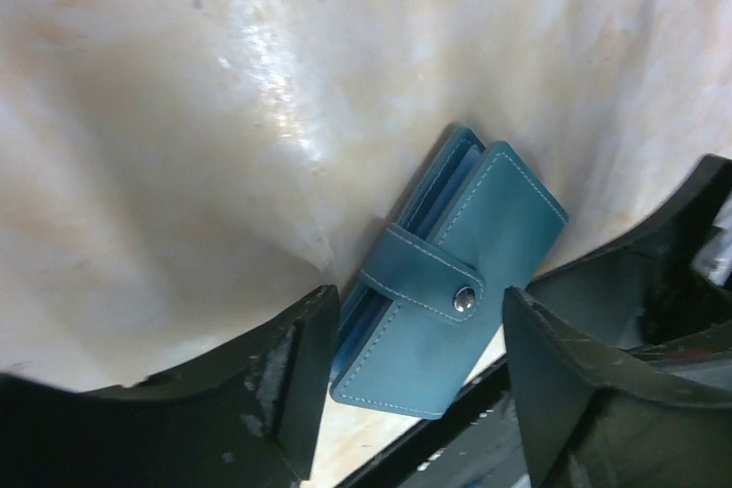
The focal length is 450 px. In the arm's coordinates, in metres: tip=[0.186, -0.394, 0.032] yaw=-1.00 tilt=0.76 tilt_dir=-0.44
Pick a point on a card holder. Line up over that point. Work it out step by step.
Card holder: pixel (464, 246)
Spot straight below the gripper: (409, 294)
Gap right in the picture ≈ 0.024 m
Gap up in the picture ≈ 0.012 m
Picture right, in the arm's axes = (cos(yaw), sin(yaw)) = (cos(-1.00), sin(-1.00)) = (0.540, -0.841)
Picture up, in the arm's axes = (-sin(yaw), cos(yaw)) = (0.841, 0.540)
Move = gap right × picture right + gap up × picture up = 0.024 × (0.540, -0.841) + 0.012 × (0.841, 0.540) = (0.023, -0.014) m
Target = tip + move = (0.186, -0.394) + (0.023, -0.014) = (0.209, -0.408) m
Distance to move = √(0.023² + (-0.014)²) = 0.027 m
Lined up before moving (within 0.02 m)? 0.027 ≥ 0.02, so no
